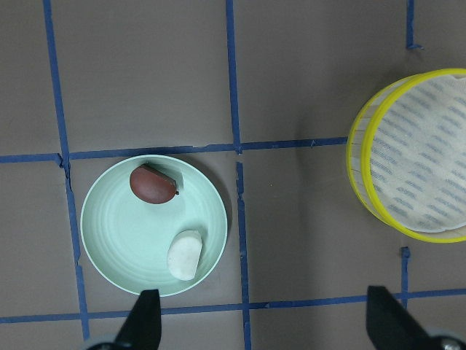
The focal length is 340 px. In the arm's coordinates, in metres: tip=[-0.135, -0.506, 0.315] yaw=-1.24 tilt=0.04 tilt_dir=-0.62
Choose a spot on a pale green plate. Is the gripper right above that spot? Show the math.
Pale green plate: at (128, 232)
Where the gripper would land: (238, 195)
Error right in the image ≈ -0.161 m
Error up in the image ≈ -0.049 m
Image right, in the arm's axes = (cos(yaw), sin(yaw)) = (cos(-1.24), sin(-1.24)) = (0.325, -0.946)
Image up, in the arm's axes = (-sin(yaw), cos(yaw)) = (0.946, 0.325)
Move = error right × image right + error up × image up = -0.161 × (0.325, -0.946) + (-0.049) × (0.946, 0.325) = (-0.099, 0.136) m
New position = tip + move = (-0.135, -0.506) + (-0.099, 0.136) = (-0.234, -0.370) m
Distance to move = √((-0.099)² + 0.136²) = 0.168 m
Lined up (within 0.02 m)? 0.168 ≥ 0.02, so no
